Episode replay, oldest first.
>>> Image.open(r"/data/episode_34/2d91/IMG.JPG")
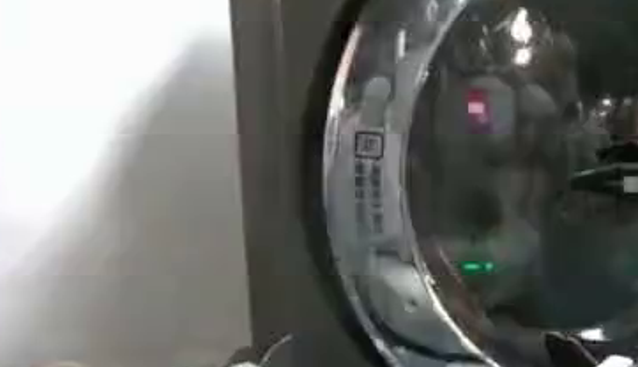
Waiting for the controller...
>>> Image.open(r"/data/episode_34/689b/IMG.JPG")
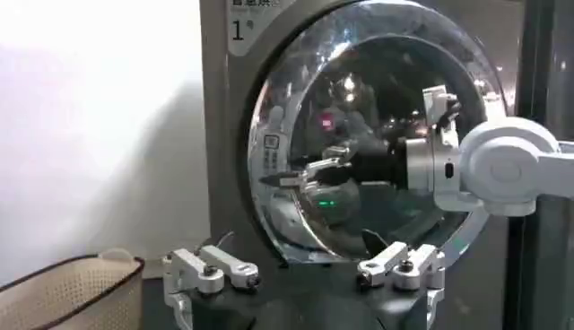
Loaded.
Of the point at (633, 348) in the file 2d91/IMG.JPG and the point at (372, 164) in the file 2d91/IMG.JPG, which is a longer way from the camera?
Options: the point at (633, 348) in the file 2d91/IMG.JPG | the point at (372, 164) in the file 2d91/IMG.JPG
the point at (633, 348) in the file 2d91/IMG.JPG

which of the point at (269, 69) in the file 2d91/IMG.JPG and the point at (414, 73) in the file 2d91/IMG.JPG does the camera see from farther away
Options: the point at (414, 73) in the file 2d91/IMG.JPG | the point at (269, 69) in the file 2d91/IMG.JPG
the point at (269, 69) in the file 2d91/IMG.JPG

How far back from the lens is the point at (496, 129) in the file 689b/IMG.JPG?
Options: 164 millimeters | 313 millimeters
313 millimeters

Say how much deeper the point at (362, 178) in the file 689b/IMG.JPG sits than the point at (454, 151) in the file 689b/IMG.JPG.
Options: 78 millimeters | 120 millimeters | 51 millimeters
51 millimeters

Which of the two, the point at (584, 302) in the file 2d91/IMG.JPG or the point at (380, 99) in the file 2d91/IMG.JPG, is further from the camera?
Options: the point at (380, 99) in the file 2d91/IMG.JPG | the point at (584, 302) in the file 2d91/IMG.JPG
the point at (584, 302) in the file 2d91/IMG.JPG

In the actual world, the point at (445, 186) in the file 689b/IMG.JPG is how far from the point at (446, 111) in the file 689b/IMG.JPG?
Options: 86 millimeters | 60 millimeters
86 millimeters

